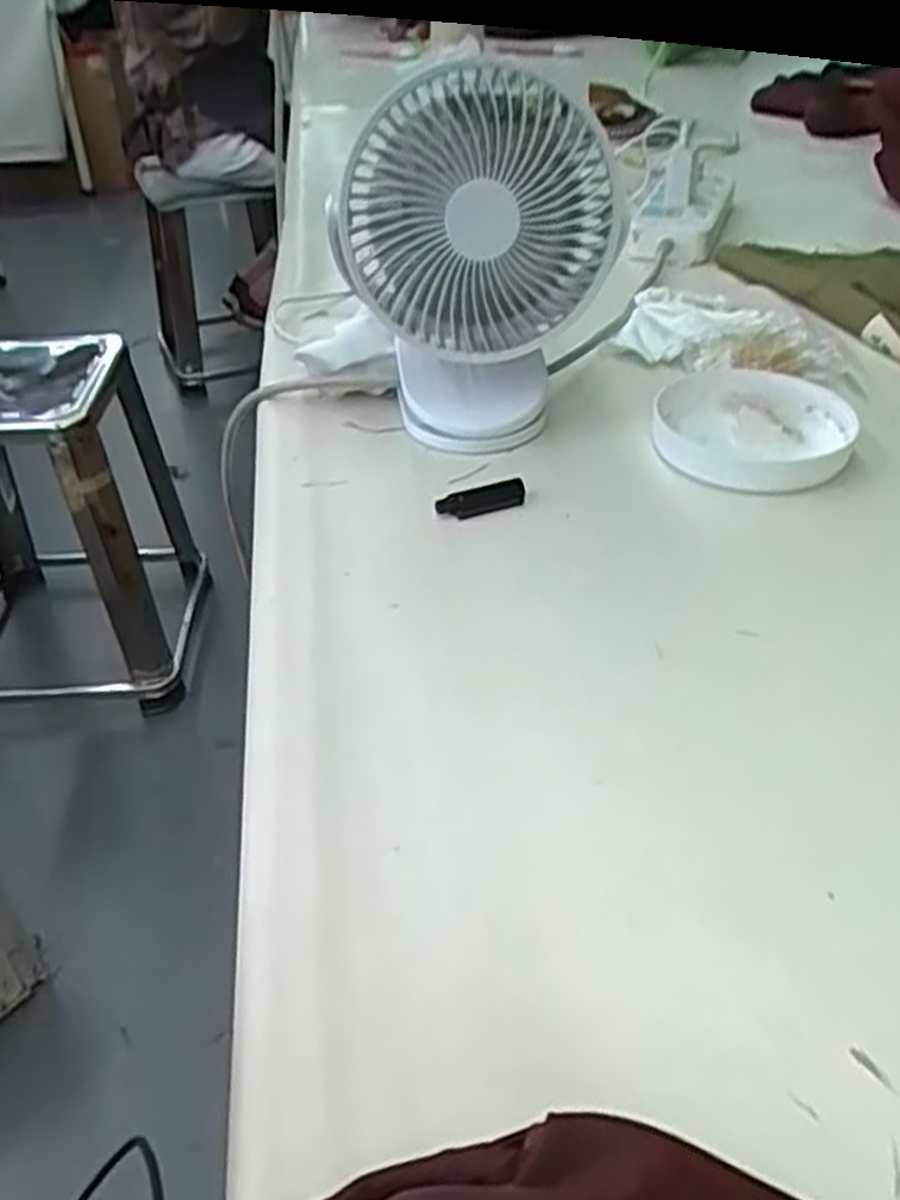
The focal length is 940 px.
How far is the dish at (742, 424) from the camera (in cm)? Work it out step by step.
Opposite edges: (652, 421), (856, 443)
Actual size: about 12.3 cm
Size in pixels = sqrt((856 - 652)^2 + (443 - 421)^2) = 205 px
Distance from the camera = focal length * actual size / size in pixels = 940 * 12.3 / 205 = 56.4 cm
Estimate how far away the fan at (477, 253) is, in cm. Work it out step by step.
Opposite edges: (477, 54), (477, 453)
Actual size: about 23.4 cm
Size in pixels = 453 - 54 = 399 px
Distance from the camera = focal length * actual size / size in pixels = 940 * 23.4 / 399 = 55.1 cm
